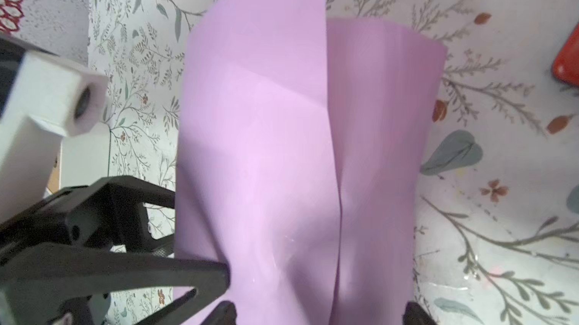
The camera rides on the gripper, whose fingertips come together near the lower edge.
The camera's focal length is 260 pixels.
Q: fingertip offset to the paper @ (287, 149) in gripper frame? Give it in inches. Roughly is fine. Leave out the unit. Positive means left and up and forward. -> (0, 2, 1)
